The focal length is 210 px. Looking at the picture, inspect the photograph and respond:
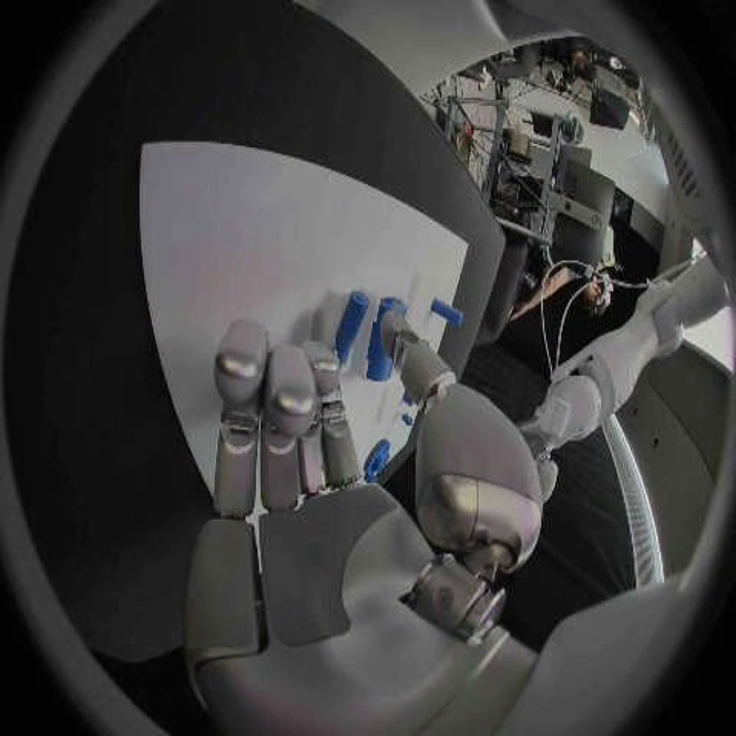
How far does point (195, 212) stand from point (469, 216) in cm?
32.7

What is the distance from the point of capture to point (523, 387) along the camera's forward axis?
2.025 meters

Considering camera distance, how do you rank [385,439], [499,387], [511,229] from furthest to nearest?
1. [499,387]
2. [511,229]
3. [385,439]

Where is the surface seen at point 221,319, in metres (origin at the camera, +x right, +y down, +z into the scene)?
(-0.073, -0.020, 0.091)

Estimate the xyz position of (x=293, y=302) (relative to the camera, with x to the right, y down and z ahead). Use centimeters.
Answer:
(-4.2, -3.1, 11.9)

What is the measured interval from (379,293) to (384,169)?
8.1 cm

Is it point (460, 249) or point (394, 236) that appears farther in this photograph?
point (460, 249)

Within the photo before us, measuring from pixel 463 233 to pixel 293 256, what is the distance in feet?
0.880

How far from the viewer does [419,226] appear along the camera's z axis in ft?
0.566

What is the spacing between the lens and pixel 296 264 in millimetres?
110

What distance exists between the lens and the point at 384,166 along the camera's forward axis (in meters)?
0.122

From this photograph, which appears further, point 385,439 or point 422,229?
point 385,439

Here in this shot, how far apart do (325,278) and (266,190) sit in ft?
0.191

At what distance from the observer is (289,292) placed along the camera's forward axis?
0.114 metres

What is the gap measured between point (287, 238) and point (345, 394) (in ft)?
0.420

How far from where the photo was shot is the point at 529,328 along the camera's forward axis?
94.31 inches

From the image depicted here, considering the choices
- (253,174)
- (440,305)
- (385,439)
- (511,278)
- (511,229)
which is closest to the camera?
(253,174)

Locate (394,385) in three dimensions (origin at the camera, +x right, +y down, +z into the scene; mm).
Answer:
(44, 20, 274)

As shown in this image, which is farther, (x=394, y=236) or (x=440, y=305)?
(x=440, y=305)

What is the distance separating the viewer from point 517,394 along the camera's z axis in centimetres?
188.7

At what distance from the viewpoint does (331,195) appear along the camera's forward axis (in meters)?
0.105

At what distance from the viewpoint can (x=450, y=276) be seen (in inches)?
10.71

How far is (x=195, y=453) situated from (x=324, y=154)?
16.9 cm
